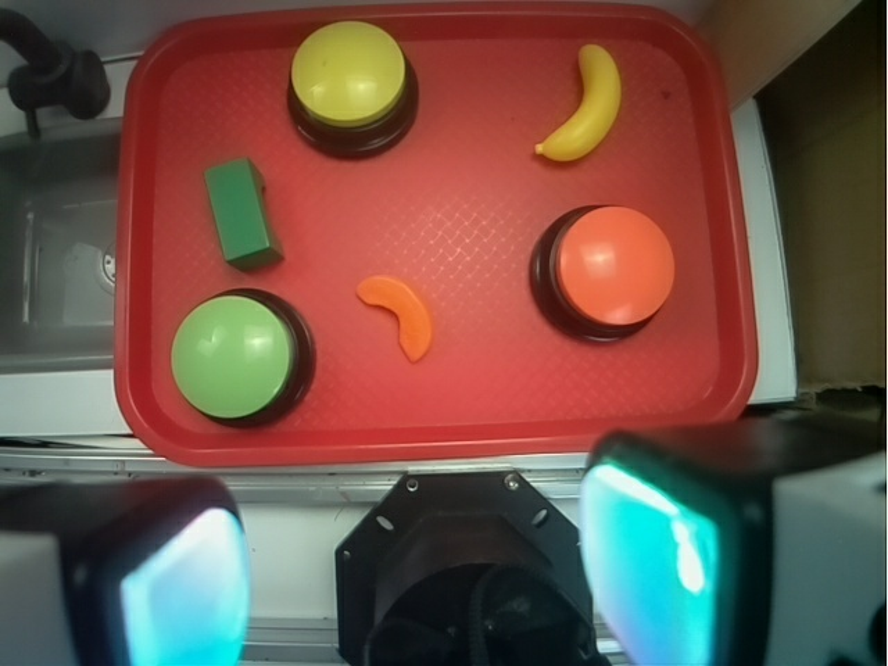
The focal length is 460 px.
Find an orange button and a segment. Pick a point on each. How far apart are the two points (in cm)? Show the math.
Orange button: at (609, 269), depth ≈ 26.4 cm
Segment: at (400, 314), depth ≈ 28.9 cm
Difference in the image plane ≈ 12.5 cm
Depth difference = 28.9 - 26.4 = 2.5 cm
Distance = sqrt(difference in the image plane^2 + depth difference^2) = sqrt(12.5^2 + 2.5^2) = 12.7 cm
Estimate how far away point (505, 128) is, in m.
0.305
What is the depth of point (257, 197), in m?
0.276
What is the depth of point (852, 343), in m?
0.273
